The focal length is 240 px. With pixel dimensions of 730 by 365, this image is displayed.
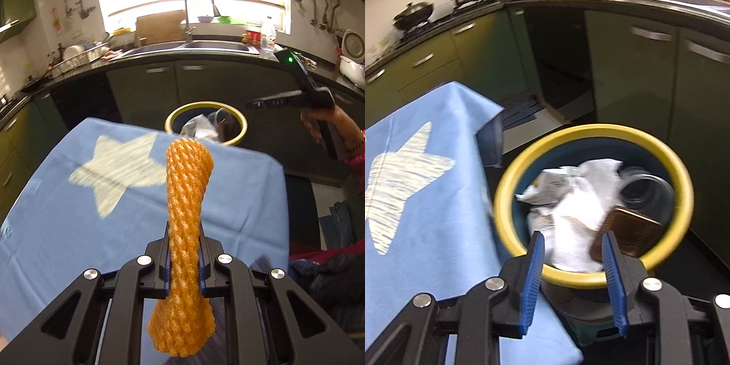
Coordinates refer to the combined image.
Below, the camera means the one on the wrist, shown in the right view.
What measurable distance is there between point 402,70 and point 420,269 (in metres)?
1.51

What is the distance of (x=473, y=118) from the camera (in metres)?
0.46

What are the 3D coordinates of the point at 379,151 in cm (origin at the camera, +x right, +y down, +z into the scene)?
(-31.5, -5.6, 36.8)

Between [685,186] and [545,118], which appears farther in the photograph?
[545,118]

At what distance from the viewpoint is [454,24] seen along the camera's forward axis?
3.874 feet

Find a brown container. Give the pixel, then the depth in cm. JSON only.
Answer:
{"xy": [630, 232], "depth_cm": 25.4}

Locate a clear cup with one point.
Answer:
(647, 191)

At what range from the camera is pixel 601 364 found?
606 millimetres

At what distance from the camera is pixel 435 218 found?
0.23m

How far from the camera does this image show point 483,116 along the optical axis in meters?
0.48

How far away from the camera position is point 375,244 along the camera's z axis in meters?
0.23

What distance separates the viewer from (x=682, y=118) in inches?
21.88

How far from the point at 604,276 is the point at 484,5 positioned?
1.74m

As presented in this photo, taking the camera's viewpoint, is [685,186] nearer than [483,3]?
Yes

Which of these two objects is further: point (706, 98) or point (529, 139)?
point (529, 139)

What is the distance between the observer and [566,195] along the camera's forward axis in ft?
1.03

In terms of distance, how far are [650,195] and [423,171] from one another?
28.7 centimetres

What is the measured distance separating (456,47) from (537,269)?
5.217 ft

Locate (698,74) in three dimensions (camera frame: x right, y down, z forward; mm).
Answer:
(337, -247, 432)
